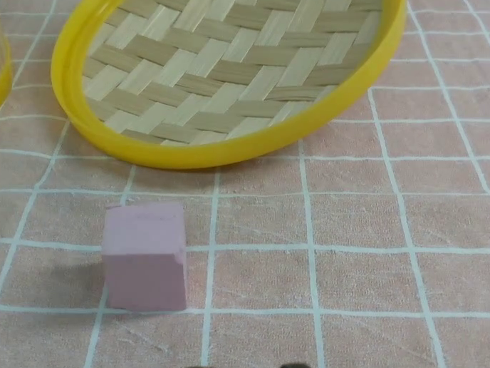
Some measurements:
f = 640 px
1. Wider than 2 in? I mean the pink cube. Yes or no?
no
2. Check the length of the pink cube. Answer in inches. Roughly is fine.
Somewhere around 2 in.
